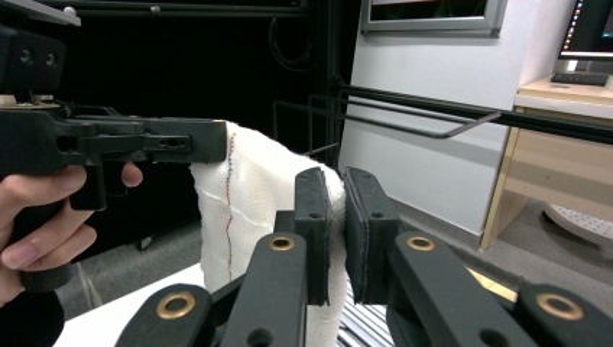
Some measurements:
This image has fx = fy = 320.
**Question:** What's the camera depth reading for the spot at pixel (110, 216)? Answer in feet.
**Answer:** 4 feet

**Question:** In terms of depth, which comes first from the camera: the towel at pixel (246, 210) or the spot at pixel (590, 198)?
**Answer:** The towel at pixel (246, 210)

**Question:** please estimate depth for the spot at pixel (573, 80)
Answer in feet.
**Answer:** 4 feet

